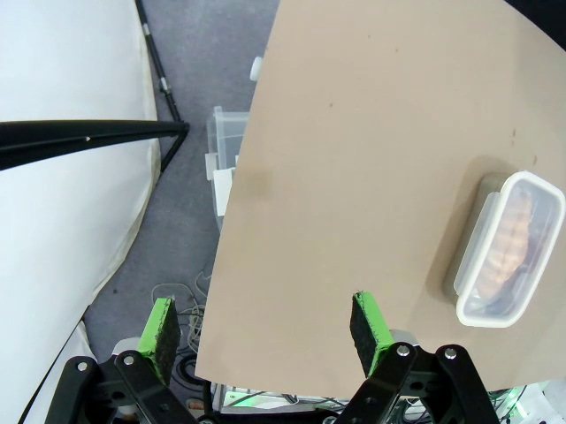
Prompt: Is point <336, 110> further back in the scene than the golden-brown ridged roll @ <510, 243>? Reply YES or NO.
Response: NO.

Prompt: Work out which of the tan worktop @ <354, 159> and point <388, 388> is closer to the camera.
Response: Point <388, 388>.

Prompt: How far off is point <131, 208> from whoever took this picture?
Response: Approximately 1046 millimeters.

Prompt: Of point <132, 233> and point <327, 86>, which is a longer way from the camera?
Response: Point <132, 233>.

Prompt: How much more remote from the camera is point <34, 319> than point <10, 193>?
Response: Approximately 198 millimeters.

